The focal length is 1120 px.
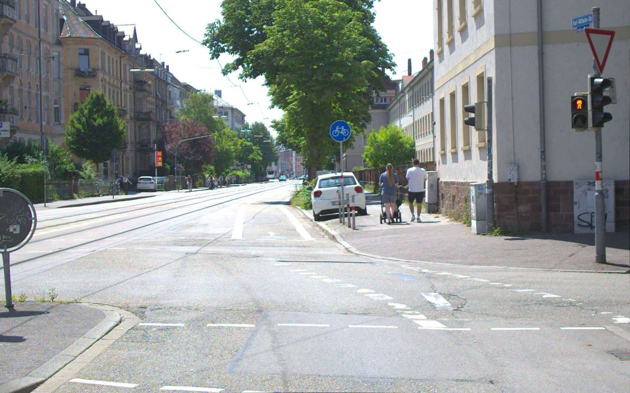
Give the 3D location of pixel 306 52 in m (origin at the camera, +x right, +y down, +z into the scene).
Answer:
(-0.29, -6.52, 52.61)

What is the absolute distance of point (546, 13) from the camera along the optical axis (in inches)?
900

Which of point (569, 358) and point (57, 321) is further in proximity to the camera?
point (57, 321)

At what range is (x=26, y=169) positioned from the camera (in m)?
59.4

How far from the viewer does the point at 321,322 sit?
1143cm

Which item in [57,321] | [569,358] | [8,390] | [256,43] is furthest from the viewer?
[256,43]

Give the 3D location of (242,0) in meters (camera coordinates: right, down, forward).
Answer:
(-3.94, -10.72, 63.03)

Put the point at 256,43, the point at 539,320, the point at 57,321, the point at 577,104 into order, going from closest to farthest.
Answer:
the point at 57,321
the point at 539,320
the point at 577,104
the point at 256,43

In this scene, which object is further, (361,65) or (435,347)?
(361,65)

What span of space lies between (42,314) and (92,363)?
2.65 meters

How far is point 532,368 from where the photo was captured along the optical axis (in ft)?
29.8

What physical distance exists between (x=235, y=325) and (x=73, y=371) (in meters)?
2.78

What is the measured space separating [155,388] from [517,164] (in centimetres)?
1610

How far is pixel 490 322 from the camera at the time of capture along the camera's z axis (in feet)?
38.9

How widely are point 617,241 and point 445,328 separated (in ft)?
34.8

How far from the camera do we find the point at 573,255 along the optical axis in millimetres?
19711

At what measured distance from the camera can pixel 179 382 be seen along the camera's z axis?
8.47 metres

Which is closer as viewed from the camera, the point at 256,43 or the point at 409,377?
the point at 409,377

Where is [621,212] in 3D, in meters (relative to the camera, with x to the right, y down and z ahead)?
(6.07, 0.38, 22.10)

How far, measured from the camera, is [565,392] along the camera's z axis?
806cm

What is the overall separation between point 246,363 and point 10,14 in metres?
72.0

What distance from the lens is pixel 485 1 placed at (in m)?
25.8

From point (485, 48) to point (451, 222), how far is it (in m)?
5.18
